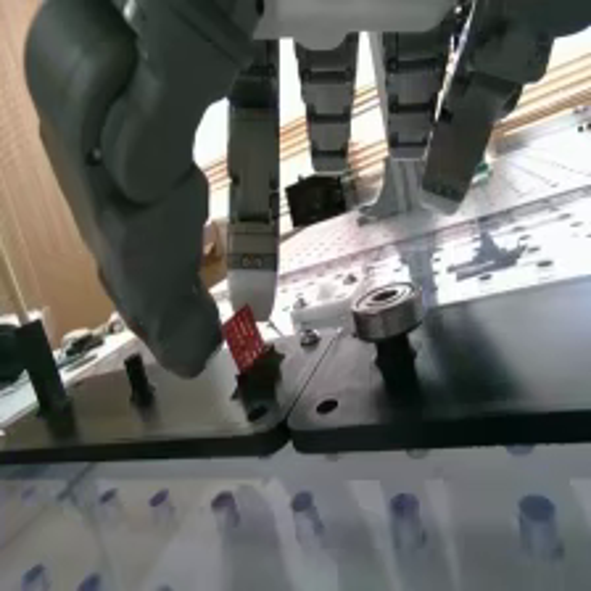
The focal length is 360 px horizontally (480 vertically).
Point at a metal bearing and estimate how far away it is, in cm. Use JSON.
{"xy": [391, 310], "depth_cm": 11.0}
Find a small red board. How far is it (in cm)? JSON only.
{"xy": [244, 341], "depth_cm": 14.5}
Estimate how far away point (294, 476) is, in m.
0.10
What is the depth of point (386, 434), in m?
0.09
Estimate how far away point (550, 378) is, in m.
0.09
